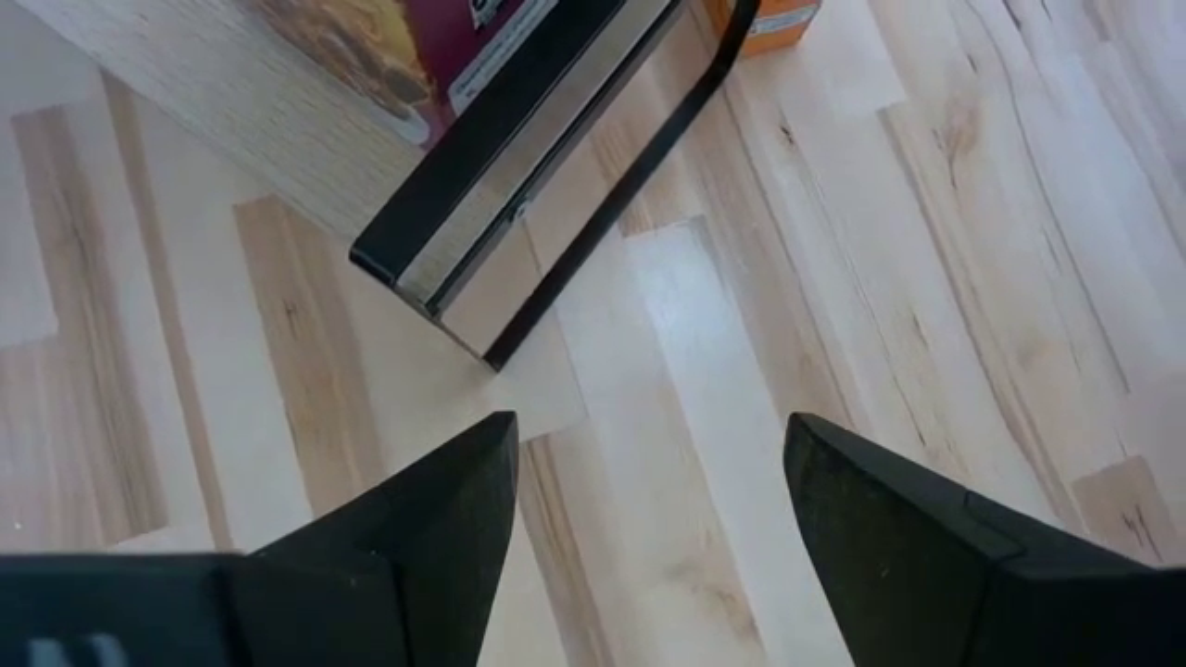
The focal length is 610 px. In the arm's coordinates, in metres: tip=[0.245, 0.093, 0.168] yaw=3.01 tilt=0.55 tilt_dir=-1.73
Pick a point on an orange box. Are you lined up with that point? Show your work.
Orange box: pixel (784, 30)
Where the gripper would land: (614, 446)
Error right in the image ≈ 0.087 m
Error up in the image ≈ 0.211 m
Image right, in the arm's axes = (cos(yaw), sin(yaw)) = (cos(3.01), sin(3.01)) = (-0.991, 0.131)
Image up, in the arm's axes = (-sin(yaw), cos(yaw)) = (-0.131, -0.991)
Move = error right × image right + error up × image up = 0.087 × (-0.991, 0.131) + 0.211 × (-0.131, -0.991) = (-0.114, -0.198) m
Target = tip + move = (0.245, 0.093) + (-0.114, -0.198) = (0.131, -0.105) m
Distance to move = √((-0.114)² + (-0.198)²) = 0.228 m
Lined up (within 0.02 m)? 0.228 ≥ 0.02, so no
